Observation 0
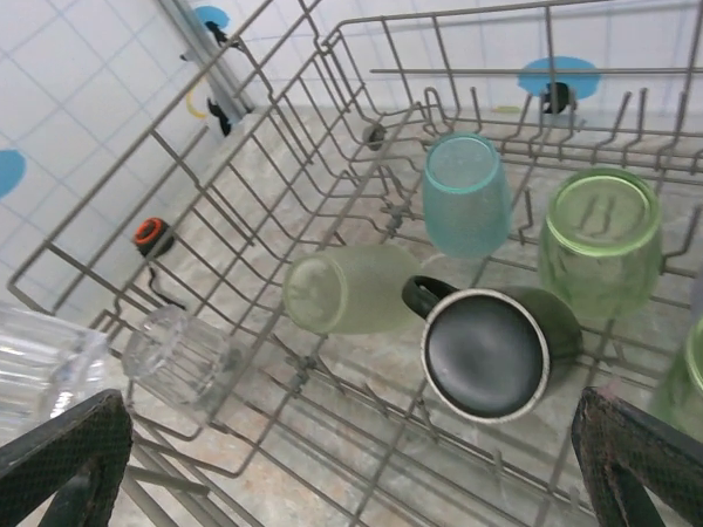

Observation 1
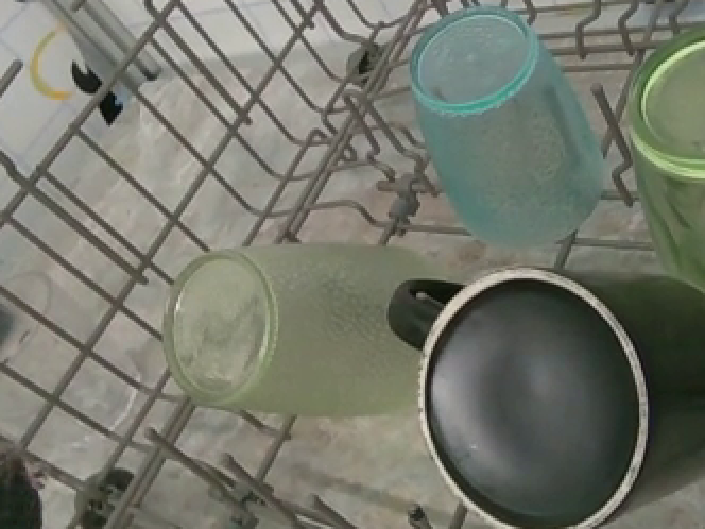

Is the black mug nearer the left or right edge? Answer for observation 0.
right
